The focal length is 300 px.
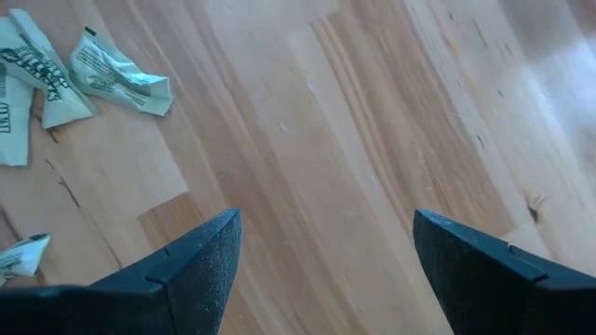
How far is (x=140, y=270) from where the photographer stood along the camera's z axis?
0.064 meters

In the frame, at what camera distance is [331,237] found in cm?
17.5

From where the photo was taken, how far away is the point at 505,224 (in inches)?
7.37

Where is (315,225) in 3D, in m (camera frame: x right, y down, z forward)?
(0.008, 0.033, 0.175)

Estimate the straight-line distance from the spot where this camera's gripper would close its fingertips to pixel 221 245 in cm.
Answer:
4.1

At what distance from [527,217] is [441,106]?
0.089 m

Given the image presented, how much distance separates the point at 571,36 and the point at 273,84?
197mm

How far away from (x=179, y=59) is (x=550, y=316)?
186 mm

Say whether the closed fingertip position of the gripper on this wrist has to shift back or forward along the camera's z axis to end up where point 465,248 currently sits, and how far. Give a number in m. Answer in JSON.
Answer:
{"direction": "back", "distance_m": 0.032}

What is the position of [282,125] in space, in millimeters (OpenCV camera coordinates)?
(-11, -25, 175)

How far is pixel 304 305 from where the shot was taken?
0.172 metres

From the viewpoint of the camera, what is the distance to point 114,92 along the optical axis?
0.161m

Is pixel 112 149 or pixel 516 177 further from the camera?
pixel 516 177

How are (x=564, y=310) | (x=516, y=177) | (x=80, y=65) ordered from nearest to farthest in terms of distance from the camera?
(x=564, y=310), (x=80, y=65), (x=516, y=177)

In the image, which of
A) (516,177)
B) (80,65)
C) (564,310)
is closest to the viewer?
(564,310)

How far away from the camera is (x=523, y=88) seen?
0.192m

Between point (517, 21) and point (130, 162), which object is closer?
point (130, 162)

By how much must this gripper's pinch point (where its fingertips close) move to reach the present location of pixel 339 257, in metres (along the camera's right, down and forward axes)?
(0.011, 0.033, 0.066)

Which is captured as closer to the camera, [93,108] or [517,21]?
[93,108]

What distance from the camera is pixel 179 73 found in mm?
170

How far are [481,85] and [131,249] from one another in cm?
22.9

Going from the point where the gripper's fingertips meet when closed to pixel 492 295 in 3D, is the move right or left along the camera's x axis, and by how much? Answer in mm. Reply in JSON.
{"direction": "right", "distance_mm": 33}

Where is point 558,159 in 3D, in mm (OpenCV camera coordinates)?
(165, -6, 192)

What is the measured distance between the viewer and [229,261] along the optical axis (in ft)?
0.305

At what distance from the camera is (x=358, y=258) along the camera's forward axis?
0.177 meters

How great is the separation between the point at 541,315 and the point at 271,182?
134 millimetres

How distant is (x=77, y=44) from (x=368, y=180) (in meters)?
0.178
